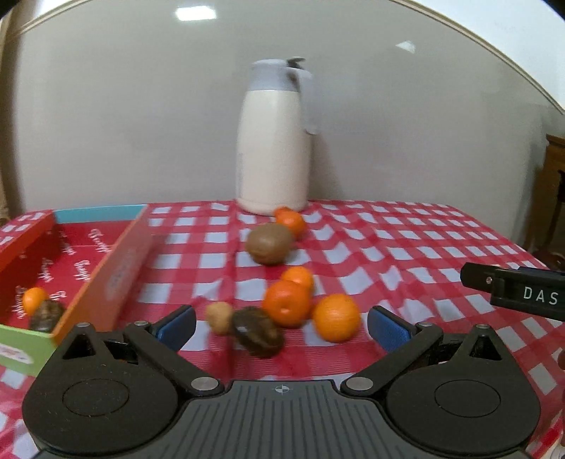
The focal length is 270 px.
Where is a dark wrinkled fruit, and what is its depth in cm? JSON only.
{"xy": [254, 329], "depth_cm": 17.2}
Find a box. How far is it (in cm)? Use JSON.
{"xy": [87, 255], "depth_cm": 28.9}
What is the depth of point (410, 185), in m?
0.611
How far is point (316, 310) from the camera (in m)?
0.202
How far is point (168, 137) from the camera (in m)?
0.487
